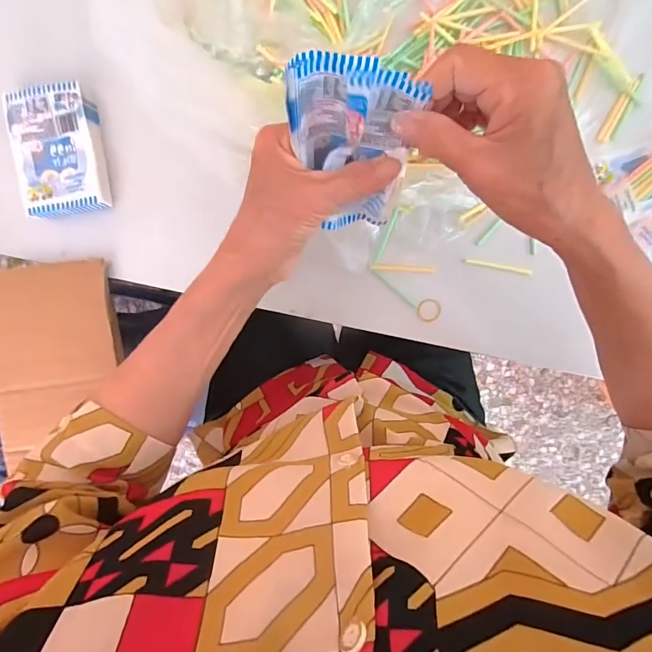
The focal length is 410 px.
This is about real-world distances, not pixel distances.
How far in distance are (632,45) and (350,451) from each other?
1.374ft

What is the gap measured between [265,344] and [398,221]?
0.260 m

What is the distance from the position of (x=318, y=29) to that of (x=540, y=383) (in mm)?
975

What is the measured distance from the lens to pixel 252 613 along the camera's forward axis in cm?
18.8

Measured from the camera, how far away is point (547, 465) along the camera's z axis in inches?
42.31

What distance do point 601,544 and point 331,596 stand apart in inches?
5.42

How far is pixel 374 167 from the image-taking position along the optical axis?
0.249m

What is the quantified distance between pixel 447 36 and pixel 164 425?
387 millimetres

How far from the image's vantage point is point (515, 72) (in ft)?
0.649

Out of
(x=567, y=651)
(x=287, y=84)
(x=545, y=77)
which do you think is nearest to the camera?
(x=567, y=651)

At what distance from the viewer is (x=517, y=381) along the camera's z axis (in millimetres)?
1050

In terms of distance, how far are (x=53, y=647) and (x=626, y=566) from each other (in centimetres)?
25.3

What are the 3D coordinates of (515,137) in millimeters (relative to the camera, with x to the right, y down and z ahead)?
(95, -94, 207)

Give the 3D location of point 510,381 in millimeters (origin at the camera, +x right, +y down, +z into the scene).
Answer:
(466, 140, 1050)

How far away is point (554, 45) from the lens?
35.9 cm

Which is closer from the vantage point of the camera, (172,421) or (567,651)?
(567,651)

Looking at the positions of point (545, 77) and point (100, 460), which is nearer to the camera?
point (545, 77)

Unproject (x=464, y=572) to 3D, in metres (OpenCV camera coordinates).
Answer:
(0.067, 0.119, 0.200)

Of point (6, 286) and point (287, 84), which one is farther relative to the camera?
point (6, 286)

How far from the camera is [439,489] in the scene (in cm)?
23.7

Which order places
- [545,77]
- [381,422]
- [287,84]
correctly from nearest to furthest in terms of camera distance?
[545,77], [287,84], [381,422]

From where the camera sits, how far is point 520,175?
0.699 ft

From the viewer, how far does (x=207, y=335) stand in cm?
27.8
